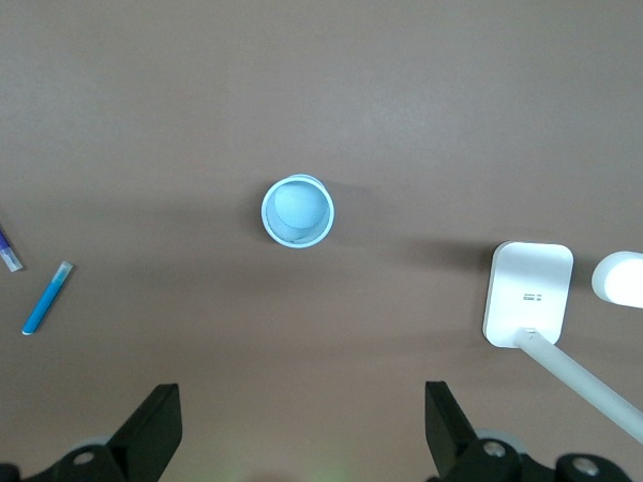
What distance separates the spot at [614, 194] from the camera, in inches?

23.7 inches

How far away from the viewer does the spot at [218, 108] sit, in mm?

582 millimetres

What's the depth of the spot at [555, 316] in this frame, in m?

0.620 metres

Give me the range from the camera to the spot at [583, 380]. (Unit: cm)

46.4 centimetres

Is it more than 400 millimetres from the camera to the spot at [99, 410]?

yes

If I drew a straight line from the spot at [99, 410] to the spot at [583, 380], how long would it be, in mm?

705 millimetres

